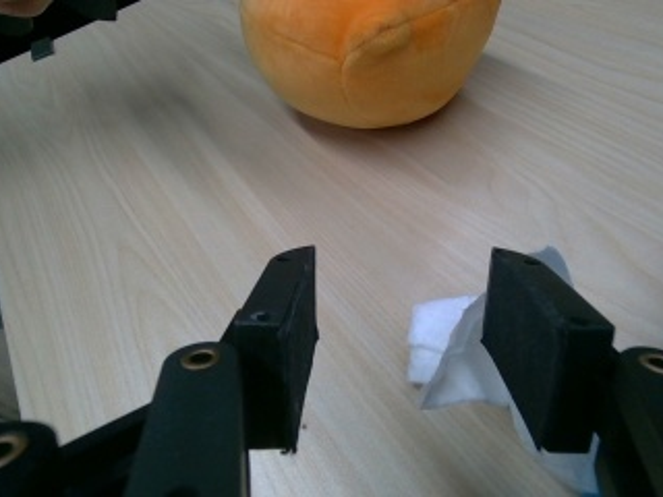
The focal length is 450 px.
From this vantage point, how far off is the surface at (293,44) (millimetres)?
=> Close to 221 millimetres.
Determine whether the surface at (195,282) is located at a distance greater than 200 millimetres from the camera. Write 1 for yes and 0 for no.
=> 1
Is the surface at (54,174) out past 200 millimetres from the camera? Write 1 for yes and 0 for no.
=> 1
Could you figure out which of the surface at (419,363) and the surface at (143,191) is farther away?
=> The surface at (143,191) is the more distant one.
